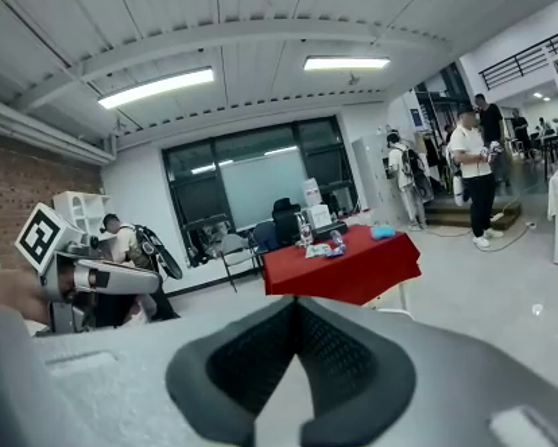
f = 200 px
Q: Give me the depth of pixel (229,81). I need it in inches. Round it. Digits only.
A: 97
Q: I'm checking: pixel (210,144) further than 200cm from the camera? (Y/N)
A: Y
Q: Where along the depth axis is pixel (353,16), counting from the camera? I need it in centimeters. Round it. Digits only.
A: 151
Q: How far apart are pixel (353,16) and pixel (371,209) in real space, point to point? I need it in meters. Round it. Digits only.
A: 3.24
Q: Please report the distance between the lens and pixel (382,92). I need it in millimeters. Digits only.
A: 3776
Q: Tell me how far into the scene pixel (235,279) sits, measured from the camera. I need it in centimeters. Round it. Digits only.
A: 383
